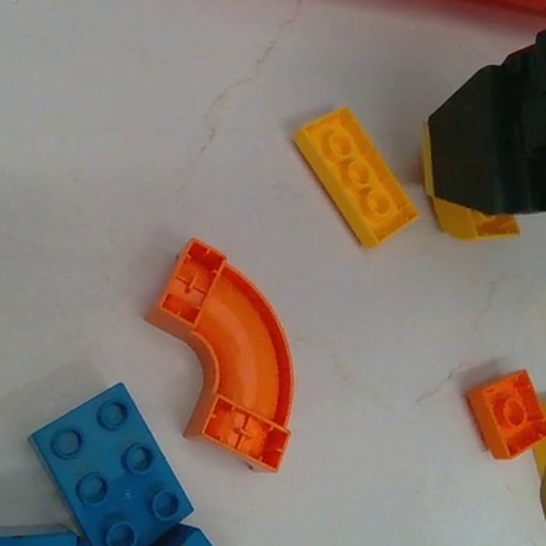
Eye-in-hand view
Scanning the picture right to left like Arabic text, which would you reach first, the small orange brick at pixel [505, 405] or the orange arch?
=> The small orange brick
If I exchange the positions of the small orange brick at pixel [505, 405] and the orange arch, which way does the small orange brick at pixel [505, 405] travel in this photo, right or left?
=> Left
